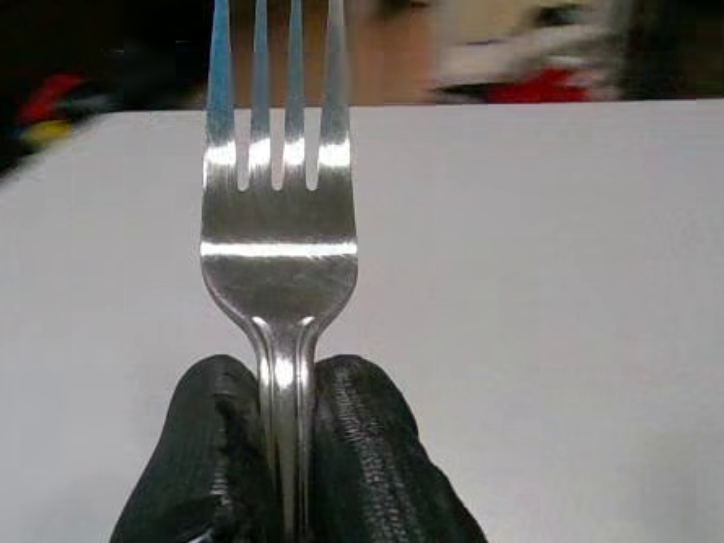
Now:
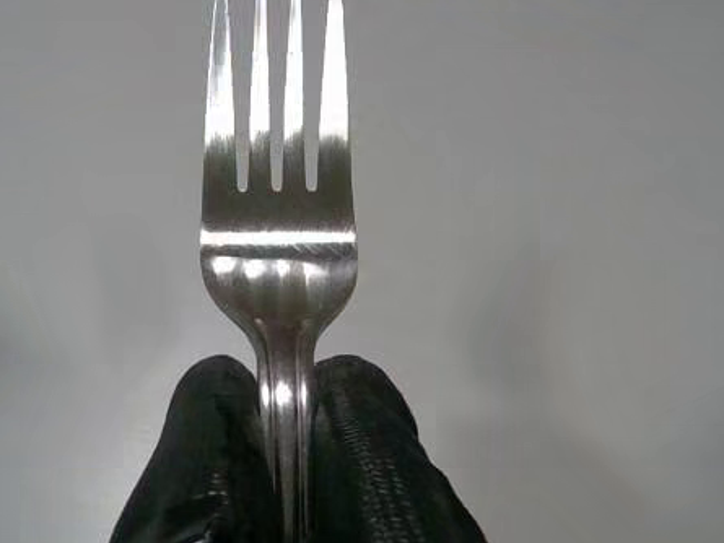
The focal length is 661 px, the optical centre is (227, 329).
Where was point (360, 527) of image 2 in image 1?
on the gripper
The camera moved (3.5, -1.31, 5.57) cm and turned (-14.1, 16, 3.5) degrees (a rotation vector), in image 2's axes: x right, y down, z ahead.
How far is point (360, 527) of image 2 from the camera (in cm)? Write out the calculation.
Match in image 1: it moves with the camera, so can't triangulate
Depth by eye ≈ 6.5 cm
